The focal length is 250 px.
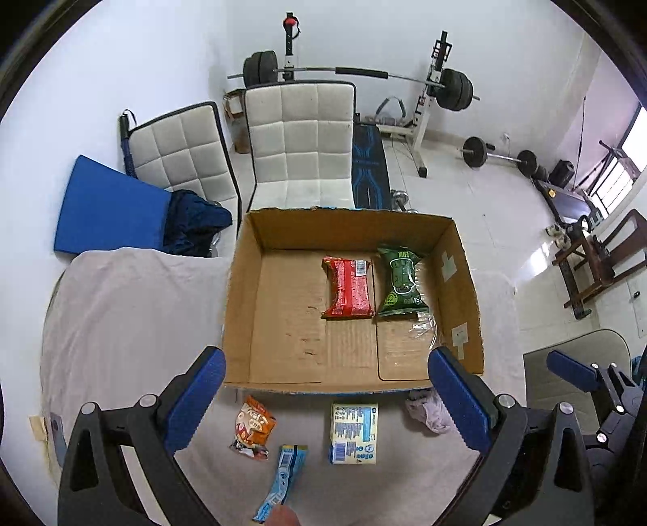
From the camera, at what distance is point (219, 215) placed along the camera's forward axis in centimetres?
83.6

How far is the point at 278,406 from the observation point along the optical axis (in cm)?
34.4

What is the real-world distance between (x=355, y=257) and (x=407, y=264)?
0.351 ft

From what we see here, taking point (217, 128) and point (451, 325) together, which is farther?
point (217, 128)

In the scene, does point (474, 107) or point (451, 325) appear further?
point (474, 107)

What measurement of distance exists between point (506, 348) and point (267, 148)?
977 millimetres

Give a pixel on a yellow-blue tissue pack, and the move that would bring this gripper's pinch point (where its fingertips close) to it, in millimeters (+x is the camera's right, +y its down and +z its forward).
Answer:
[355, 433], offset (42, 191, 168)

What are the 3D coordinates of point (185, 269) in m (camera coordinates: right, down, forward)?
(-0.280, -0.011, 0.437)

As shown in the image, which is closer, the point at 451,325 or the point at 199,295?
the point at 451,325

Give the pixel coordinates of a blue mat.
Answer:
(109, 211)

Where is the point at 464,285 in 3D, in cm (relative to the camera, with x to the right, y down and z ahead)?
(20.6, 1.7, 32.9)

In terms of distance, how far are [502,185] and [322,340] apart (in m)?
2.230

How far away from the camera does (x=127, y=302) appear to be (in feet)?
1.287

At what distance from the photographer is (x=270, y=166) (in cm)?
90.6

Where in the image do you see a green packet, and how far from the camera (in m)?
[400, 281], 0.382 m

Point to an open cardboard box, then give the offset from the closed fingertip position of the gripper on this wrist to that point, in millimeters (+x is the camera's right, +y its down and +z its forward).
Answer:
[243, 300], offset (-124, 4, 229)

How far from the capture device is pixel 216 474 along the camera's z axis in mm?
277

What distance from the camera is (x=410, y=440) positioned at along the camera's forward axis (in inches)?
12.68

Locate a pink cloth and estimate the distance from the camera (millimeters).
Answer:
(429, 411), 310 millimeters

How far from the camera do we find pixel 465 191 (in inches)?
62.18

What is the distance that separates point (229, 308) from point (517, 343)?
55.4 cm

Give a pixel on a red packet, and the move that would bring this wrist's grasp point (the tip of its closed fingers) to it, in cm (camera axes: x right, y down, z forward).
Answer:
(348,288), offset (3.7, -1.2, 27.4)

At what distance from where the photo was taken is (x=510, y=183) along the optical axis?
5.645 ft
